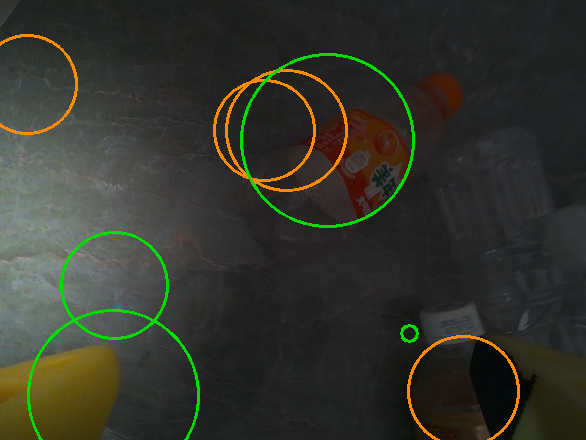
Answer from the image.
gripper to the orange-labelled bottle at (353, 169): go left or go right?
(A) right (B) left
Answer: A
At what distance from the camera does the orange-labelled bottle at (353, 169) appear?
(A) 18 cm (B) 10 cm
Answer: A
